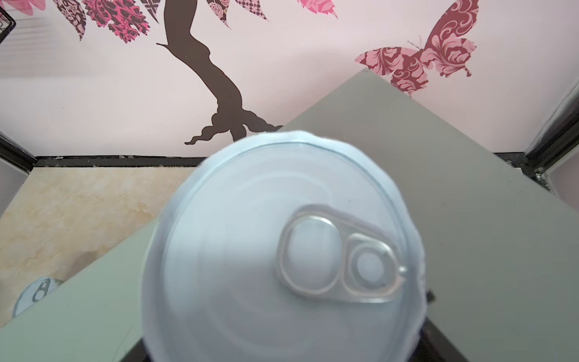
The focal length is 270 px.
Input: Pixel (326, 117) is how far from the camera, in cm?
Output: 17.0
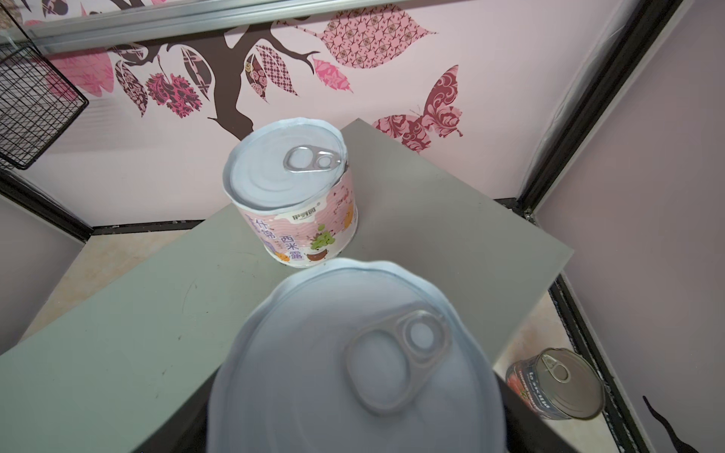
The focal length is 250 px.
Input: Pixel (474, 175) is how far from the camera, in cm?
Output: 59.8
